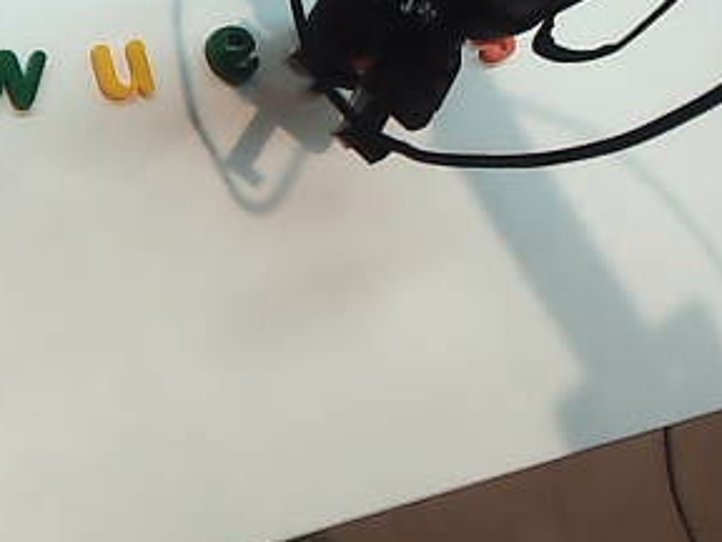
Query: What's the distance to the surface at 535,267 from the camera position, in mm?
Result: roughly 538 mm
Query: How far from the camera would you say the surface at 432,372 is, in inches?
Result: roughly 19.8 in
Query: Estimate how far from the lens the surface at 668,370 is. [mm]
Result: roughly 563 mm
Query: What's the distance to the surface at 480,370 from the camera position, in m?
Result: roughly 0.515 m
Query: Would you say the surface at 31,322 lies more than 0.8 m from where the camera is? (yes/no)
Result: no
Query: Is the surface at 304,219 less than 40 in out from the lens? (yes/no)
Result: yes
